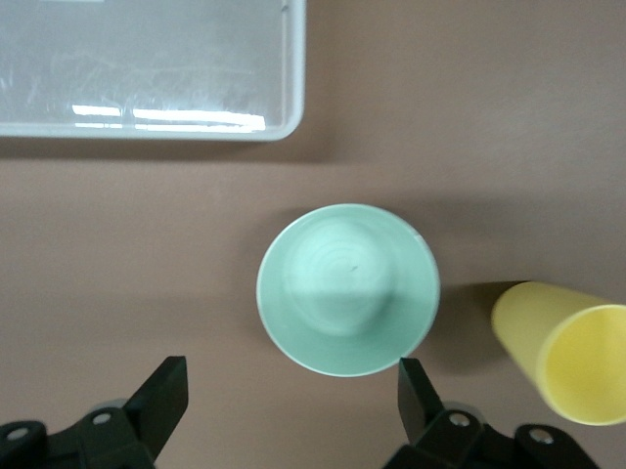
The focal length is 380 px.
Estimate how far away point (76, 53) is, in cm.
26.7
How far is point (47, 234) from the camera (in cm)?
28.8
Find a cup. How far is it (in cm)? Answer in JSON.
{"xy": [348, 278], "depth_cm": 29.6}
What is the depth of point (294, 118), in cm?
19.1
